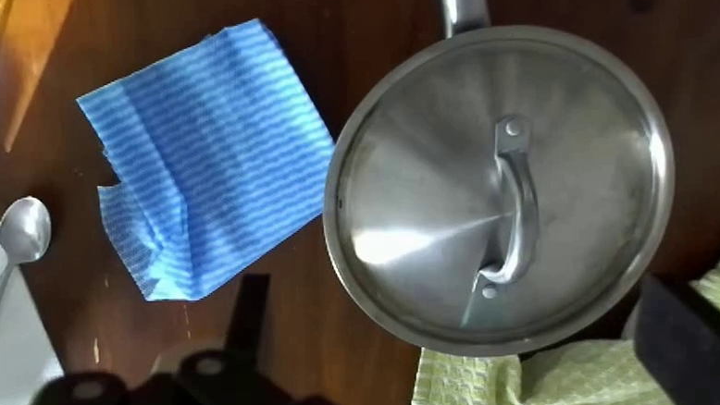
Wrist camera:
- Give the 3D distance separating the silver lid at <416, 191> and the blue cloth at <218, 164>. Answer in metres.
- Looks like 0.136m.
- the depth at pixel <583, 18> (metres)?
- Looks like 0.439m.
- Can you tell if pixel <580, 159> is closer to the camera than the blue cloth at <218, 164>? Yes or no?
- Yes.
